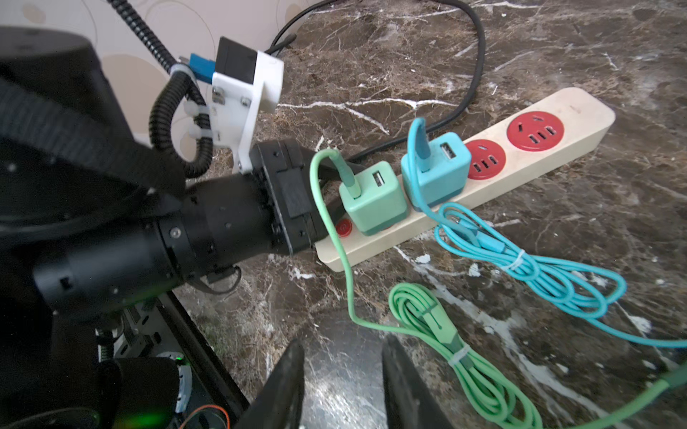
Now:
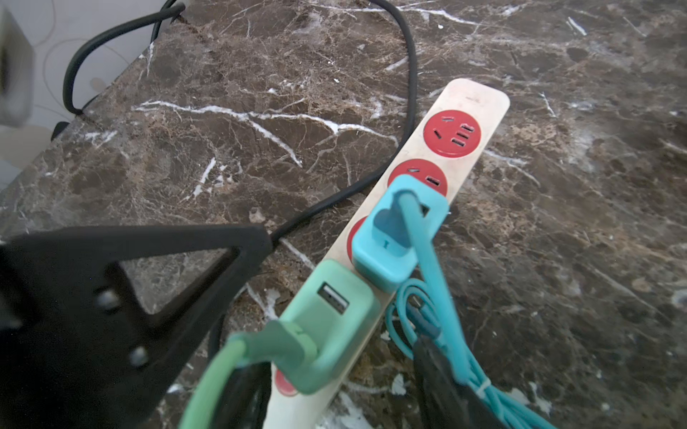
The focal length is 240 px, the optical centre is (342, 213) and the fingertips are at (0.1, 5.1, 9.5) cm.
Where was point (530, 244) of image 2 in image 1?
[590, 170]
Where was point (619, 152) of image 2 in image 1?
[685, 91]
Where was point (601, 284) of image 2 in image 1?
[660, 195]
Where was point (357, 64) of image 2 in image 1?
[430, 56]
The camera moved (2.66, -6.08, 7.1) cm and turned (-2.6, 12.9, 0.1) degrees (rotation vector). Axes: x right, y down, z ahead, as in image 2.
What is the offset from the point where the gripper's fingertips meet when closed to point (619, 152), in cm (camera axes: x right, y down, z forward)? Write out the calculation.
Match in image 1: (685, 91)
Lens distortion: small
Without the rotation = (685, 91) rotated by (2.6, -12.9, -0.1) degrees = (563, 107)
Disparity in x = 563 − 619 = -56 px
Pixels from centre = 563 − 342 = 221 px
Depth = (focal length × move right − pixels from centre × move ahead) ÷ disparity = (240 × 2.66 − 221 × 7.1) ÷ (-56) = (638.4 − 1569.1) ÷ (-56) = -930.7 ÷ (-56) = 16.6 cm
Right of the camera ≈ 19.3 cm
Down from the camera ≈ -3.9 cm
Offset = (right, down, depth) − fingertips = (19.3, -3.9, 16.6) − (0.1, 5.1, 9.5) = (19.2, -9.0, 7.1) cm
Is that point where the fingertips would close? no
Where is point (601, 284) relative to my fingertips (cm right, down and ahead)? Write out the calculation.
Match in image 1: (660, 195)
Lens distortion: small
Without the rotation = (660, 195) rotated by (2.6, -12.9, -0.1) degrees = (545, 189)
Disparity in y = 189 − 284 = -95 px
Pixels from centre = 189 − 213 = -24 px
Depth = (focal length × move down − pixels from centre × move ahead) ÷ disparity = (240 × (-6.08) − (-24) × 7.1) ÷ (-95) = (-1459.2 − (-170.4)) ÷ (-95) = -1288.8 ÷ (-95) = 13.6 cm
Right of the camera ≈ 14.7 cm
Down from the camera ≈ 3.8 cm
Offset = (right, down, depth) − fingertips = (14.7, 3.8, 13.6) − (0.1, 5.1, 9.5) = (14.6, -1.3, 4.1) cm
Is that point where the fingertips would close? no
